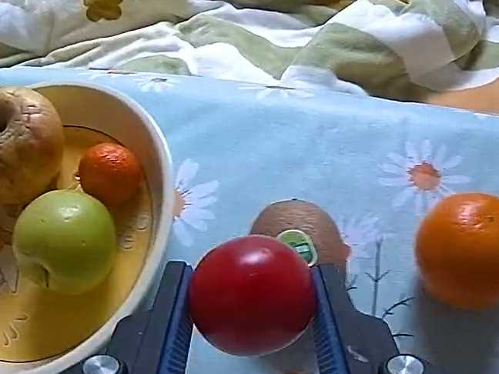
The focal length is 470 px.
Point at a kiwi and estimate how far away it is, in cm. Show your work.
Pixel: (286, 215)
Edges: (262, 209), (347, 247)
Span in pixels = √((347 - 262)² + (247 - 209)²) = 93 px
True span ≈ 4.6 cm
Distance = focal length × true span / span in pixels = 470 × 4.6 / 93 = 23.2 cm
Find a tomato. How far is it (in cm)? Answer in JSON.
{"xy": [252, 292], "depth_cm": 9.9}
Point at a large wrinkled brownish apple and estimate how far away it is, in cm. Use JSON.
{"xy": [8, 135], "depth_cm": 24.1}
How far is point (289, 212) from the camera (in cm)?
22.8
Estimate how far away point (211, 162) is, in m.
0.29
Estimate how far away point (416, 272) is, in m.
0.23
